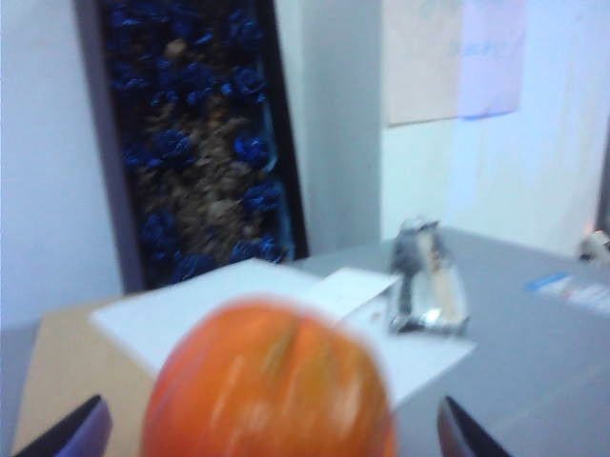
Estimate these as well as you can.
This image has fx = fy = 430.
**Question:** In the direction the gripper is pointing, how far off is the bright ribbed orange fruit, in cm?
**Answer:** About 1.3 centimetres.

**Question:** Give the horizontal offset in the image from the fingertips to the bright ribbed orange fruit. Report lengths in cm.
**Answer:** About 0.4 centimetres to the left, I think.

